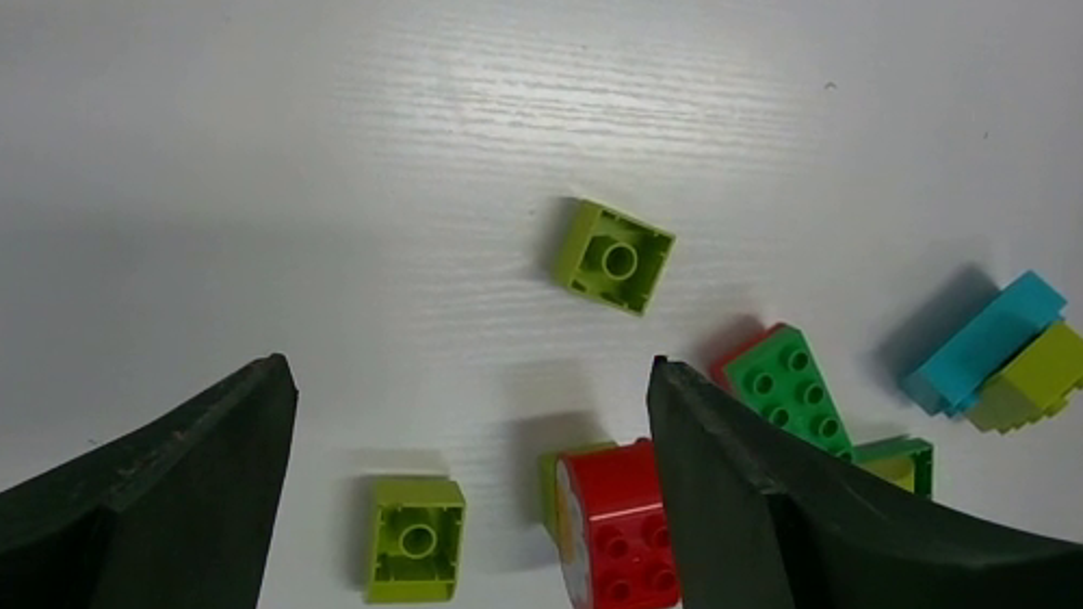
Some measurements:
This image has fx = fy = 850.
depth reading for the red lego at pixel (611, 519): 27.6 centimetres
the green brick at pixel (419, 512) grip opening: 3.2 centimetres
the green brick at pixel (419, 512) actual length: 4.5 centimetres
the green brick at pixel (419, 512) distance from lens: 30.0 centimetres
